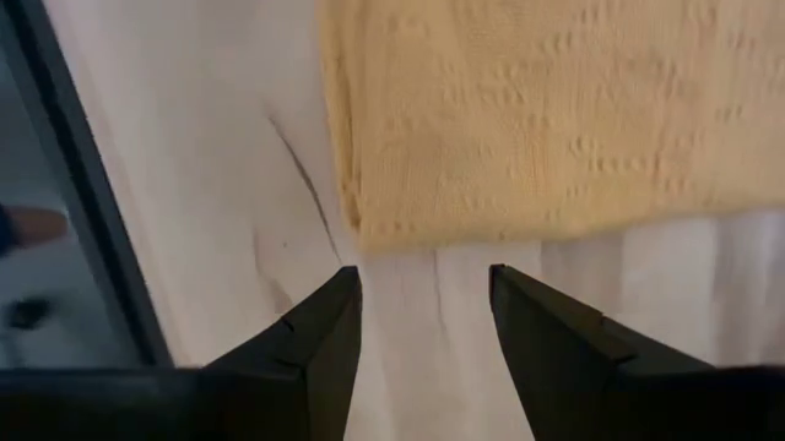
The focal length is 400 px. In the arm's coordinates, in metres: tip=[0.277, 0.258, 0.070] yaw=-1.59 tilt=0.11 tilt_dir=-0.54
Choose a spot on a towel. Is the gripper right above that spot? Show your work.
Towel: pixel (541, 118)
Going straight down, the gripper lands at: (408, 228)
Error right in the image: about 0.053 m
Error up in the image: about 0.046 m
Image right, in the arm's axes = (cos(yaw), sin(yaw)) = (cos(-1.59), sin(-1.59)) = (-0.019, -1.000)
Image up, in the arm's axes = (-sin(yaw), cos(yaw)) = (1.000, -0.019)
Move = error right * image right + error up * image up = 0.053 * (-0.019, -1.000) + 0.046 * (1.000, -0.019) = (0.045, -0.054) m
New position = tip + move = (0.277, 0.258) + (0.045, -0.054) = (0.322, 0.204) m
Length of the move = sqrt(0.045^2 + (-0.054)^2) = 0.070 m
Lined up (within 0.02 m)? 0.070 >= 0.02, so no
